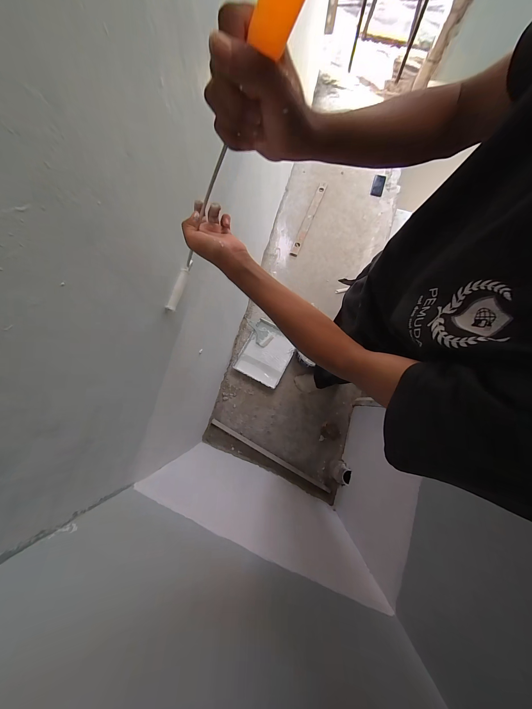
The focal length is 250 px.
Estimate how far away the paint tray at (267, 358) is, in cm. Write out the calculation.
Opposite edges: (273, 323), (245, 375)
Actual size ≈ 35.4 cm
Size in pixels = √((273 − 245)² + (375 − 323)²) = 59 px
Depth = focal length × actual size ÷ size in pixels = 250 × 35.4 ÷ 59 = 150.0 cm
